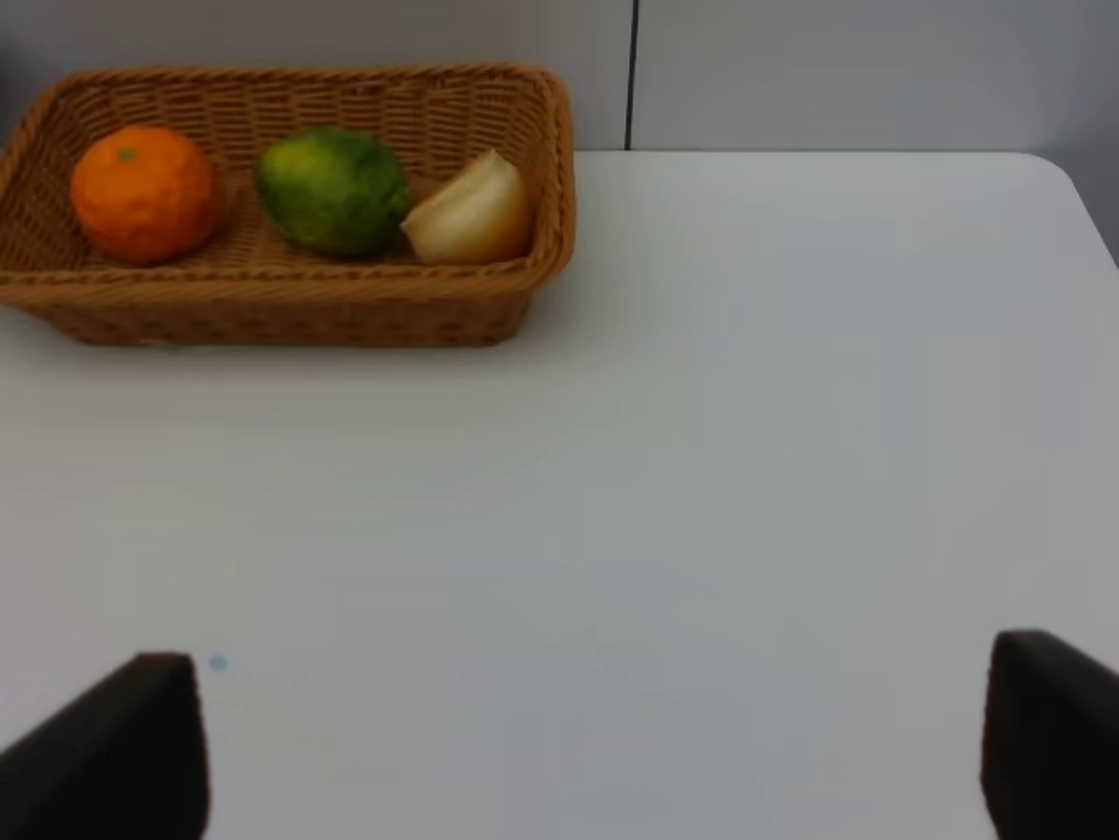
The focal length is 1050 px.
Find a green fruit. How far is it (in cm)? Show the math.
Pixel: (333, 184)
Edge pixels: (259, 192), (410, 192)
Apparent size = 410 - 259 = 151 px
Actual size ≈ 7.7 cm
Distance = focal length × actual size / apparent size = 1050 × 7.7 / 151 = 53.5 cm
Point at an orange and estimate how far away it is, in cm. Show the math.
Pixel: (145, 193)
Edge pixels: (80, 218), (214, 168)
Apparent size = √((214 - 80)² + (218 - 168)²) = 143 px
Actual size ≈ 7.2 cm
Distance = focal length × actual size / apparent size = 1050 × 7.2 / 143 = 52.9 cm
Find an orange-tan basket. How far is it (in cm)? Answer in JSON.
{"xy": [250, 289], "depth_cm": 48.2}
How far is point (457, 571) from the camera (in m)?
0.45
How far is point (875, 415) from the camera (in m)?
0.51
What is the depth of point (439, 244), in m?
0.53
